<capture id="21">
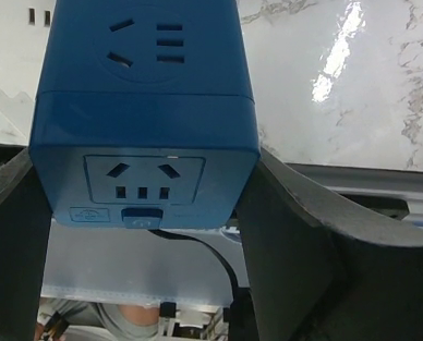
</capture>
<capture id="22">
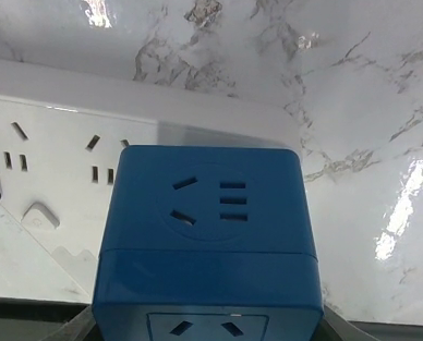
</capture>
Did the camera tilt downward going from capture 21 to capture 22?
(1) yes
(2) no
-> 2
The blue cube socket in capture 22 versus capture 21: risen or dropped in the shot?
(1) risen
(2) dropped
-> 2
